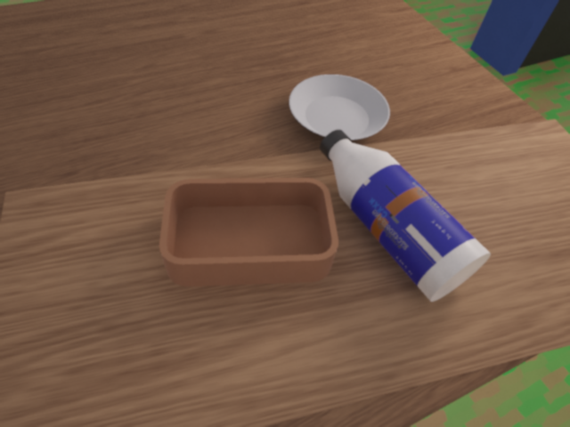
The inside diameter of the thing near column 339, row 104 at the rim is 11.2 cm.
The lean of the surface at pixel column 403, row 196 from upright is 76 deg.
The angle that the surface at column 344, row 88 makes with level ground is 41 deg.
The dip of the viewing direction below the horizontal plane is 53 deg.
